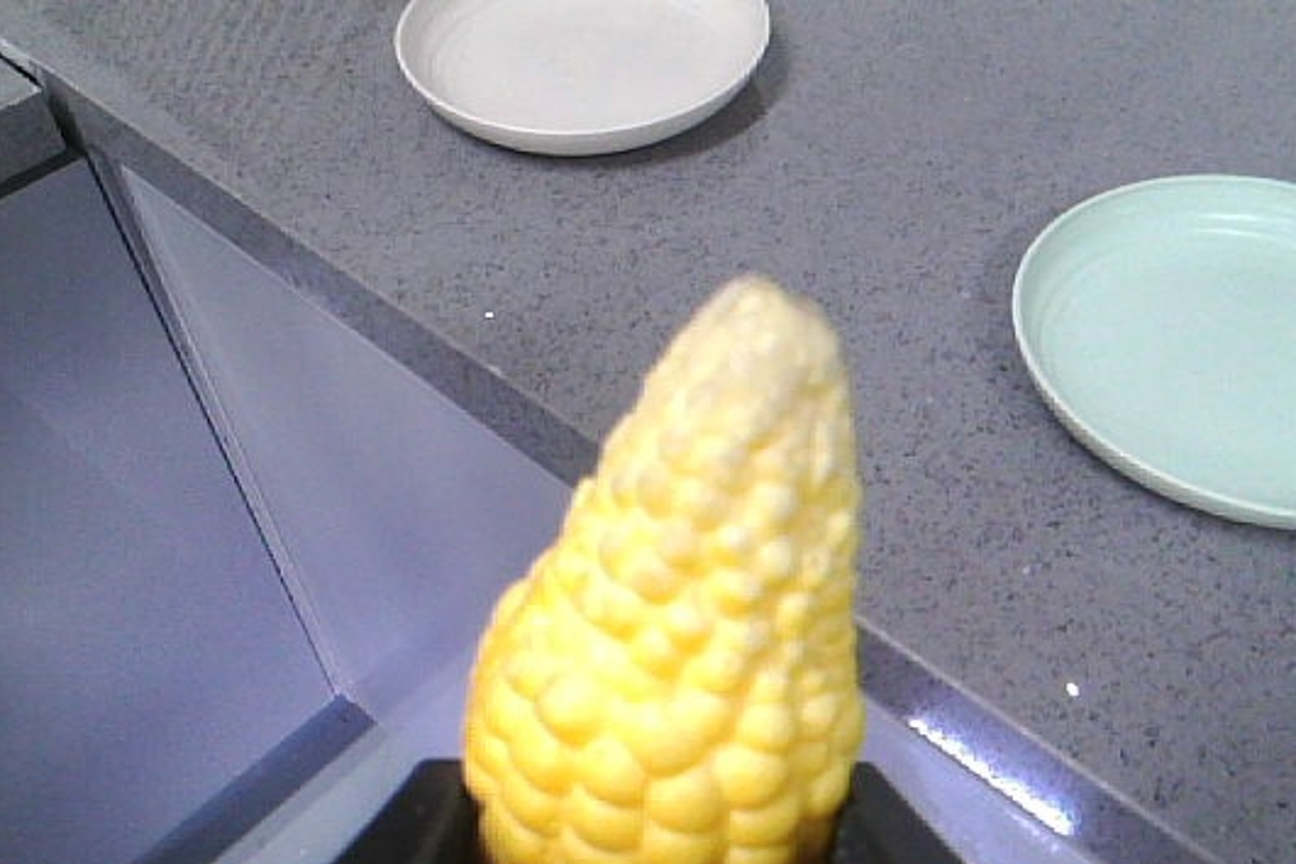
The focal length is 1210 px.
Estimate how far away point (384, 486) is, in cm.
79.1
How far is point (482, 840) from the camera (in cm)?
10.6
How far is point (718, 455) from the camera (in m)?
0.097
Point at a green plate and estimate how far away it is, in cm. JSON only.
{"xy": [1224, 330], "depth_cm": 53.2}
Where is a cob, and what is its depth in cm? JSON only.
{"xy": [665, 730], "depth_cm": 9.7}
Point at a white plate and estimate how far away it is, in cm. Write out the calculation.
Pixel: (535, 74)
Opposite edges: (408, 78), (745, 78)
Size in pixels = 745 - 408 = 337 px
True size ≈ 17.7 cm
Distance = focal length · true size / size in pixels = 1210 · 17.7 / 337 = 63.6 cm
